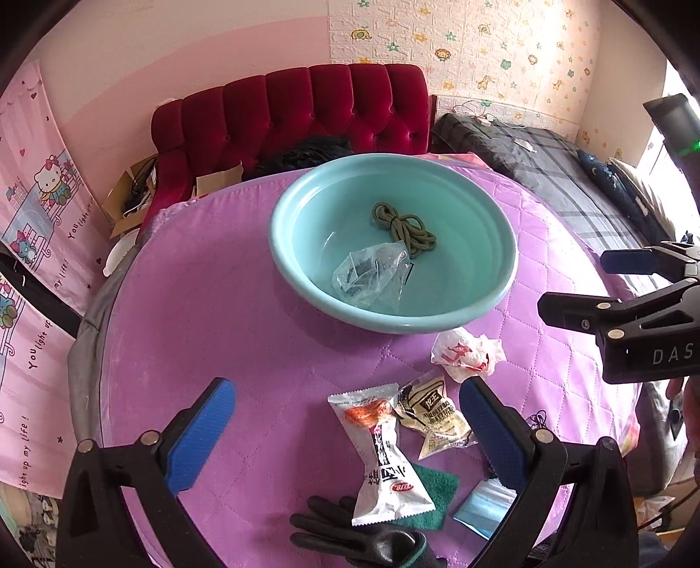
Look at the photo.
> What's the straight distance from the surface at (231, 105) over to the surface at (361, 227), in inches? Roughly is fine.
About 37 inches apart.
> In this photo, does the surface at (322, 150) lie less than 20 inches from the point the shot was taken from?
nope
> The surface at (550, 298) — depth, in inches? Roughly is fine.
I'd estimate 4 inches.
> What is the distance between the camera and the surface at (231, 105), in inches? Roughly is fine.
About 31 inches from the camera.
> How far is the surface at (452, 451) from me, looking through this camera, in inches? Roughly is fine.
About 9 inches.
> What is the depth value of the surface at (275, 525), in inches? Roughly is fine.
The depth is 8 inches.
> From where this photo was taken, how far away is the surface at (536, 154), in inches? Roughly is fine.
Close to 39 inches.
